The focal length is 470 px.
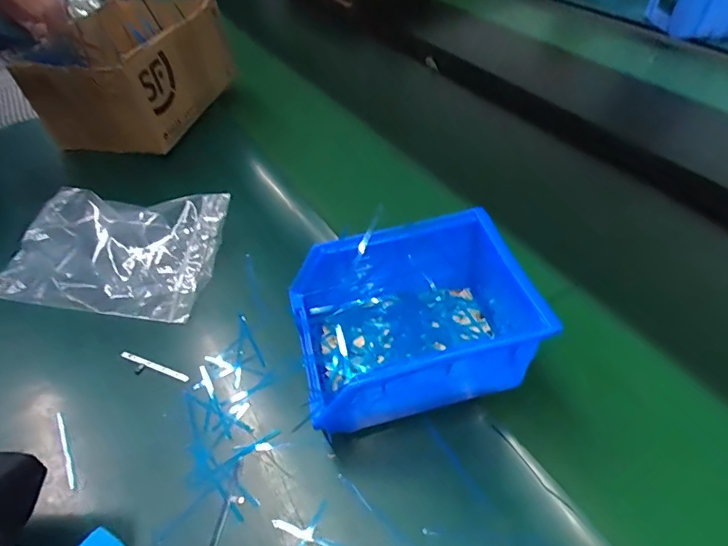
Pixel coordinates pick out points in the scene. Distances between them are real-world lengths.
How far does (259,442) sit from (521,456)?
0.159 m

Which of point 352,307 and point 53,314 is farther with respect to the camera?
point 53,314

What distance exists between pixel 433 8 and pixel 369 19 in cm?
14.1

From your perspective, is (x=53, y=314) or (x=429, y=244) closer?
(x=429, y=244)

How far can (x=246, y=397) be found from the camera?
1.046 feet

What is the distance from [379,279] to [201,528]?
0.607 feet

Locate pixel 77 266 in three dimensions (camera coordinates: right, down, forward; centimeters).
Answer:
(-24.6, -0.6, 40.3)

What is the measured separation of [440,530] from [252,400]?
5.60 inches

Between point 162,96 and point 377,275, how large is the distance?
0.354 m

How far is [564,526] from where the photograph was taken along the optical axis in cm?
24.8

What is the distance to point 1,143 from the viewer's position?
60.5 centimetres

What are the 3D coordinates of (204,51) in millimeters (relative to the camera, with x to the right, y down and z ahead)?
(-214, -298, 632)

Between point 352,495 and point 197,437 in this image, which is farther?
point 197,437

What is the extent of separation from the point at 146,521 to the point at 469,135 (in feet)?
2.010

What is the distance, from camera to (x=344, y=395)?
9.63 inches

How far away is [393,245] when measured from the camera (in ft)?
1.044

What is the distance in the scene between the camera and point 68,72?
1.493ft

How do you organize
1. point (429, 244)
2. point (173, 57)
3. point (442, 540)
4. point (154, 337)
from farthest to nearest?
point (173, 57), point (154, 337), point (429, 244), point (442, 540)

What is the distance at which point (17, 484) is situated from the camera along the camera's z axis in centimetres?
23.5

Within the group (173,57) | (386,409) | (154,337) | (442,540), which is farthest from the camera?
(173,57)

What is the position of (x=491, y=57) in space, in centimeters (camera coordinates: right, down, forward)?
(24.0, -40.4, 88.6)

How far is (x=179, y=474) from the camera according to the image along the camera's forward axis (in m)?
0.286

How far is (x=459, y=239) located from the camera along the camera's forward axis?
0.325 metres
